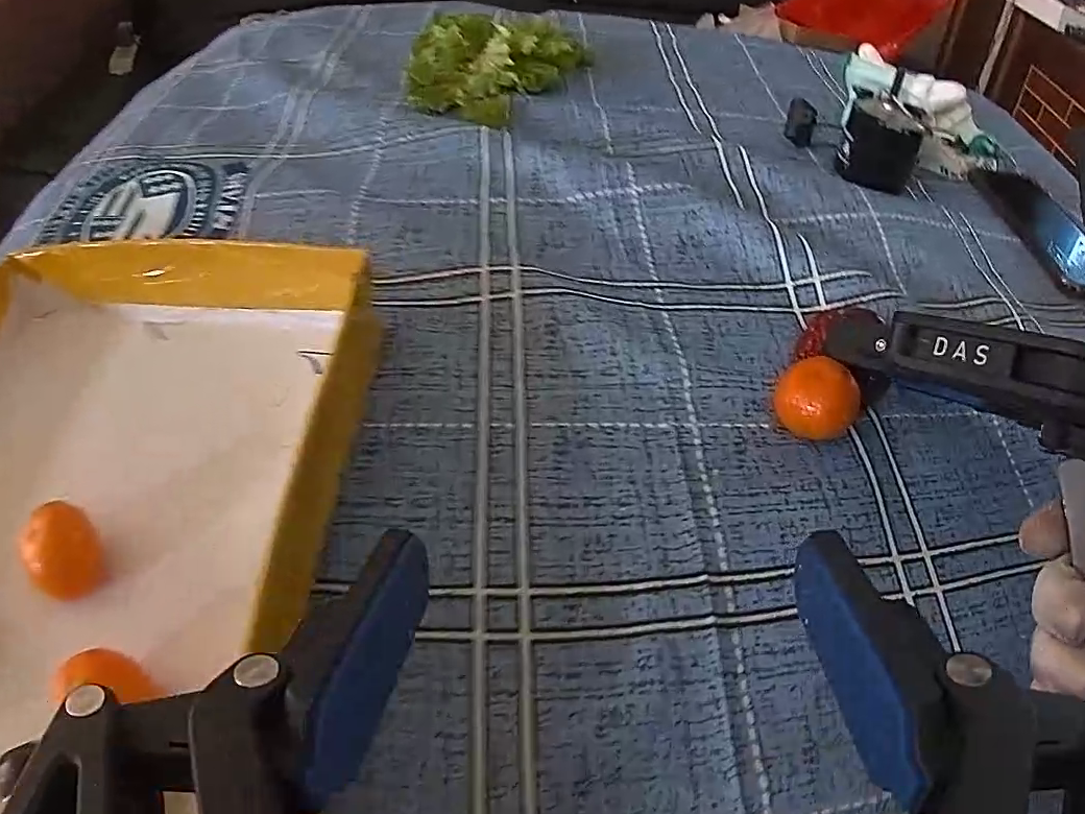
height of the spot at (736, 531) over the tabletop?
0.0 inches

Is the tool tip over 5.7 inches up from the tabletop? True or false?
False

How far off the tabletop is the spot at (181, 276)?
0.8 inches

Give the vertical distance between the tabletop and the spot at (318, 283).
0.9 inches

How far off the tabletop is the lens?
7.8 inches

